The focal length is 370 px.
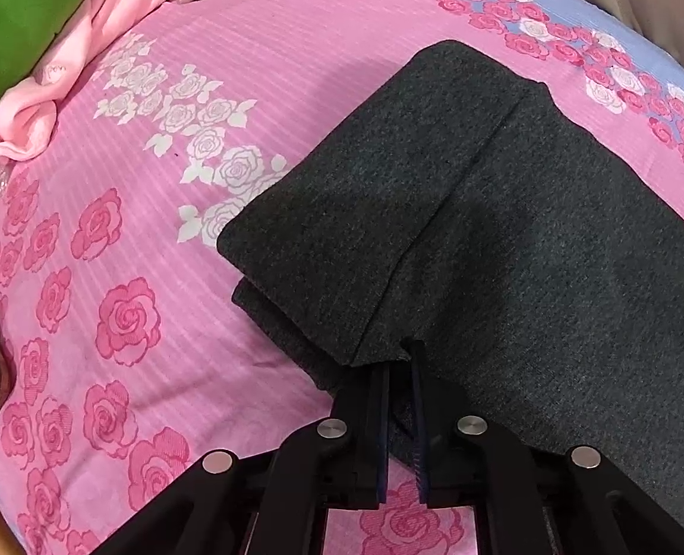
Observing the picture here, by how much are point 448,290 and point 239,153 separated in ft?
0.40

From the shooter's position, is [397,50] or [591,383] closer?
[591,383]

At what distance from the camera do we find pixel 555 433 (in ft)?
0.35

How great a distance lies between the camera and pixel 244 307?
0.430 feet

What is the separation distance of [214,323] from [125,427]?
6.1 centimetres

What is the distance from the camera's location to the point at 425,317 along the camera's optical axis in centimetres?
11.3

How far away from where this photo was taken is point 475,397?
112 mm

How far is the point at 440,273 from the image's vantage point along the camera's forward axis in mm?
114

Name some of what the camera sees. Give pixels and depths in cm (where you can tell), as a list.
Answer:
- crumpled pink cloth (115, 20)
- pink rose bedsheet (97, 234): 15.7 cm

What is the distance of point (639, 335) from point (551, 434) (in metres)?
0.06

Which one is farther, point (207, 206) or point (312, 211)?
point (207, 206)

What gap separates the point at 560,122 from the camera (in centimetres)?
13.0

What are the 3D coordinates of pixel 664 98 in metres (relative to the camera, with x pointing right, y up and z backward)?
(0.272, 0.156, -0.196)

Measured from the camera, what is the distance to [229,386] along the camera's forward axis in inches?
5.17

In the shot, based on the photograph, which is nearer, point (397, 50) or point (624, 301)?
point (624, 301)

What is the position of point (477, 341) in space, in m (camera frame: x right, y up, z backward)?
(0.045, -0.022, -0.115)

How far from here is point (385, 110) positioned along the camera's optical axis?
0.417ft

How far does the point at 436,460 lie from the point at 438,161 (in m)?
0.10
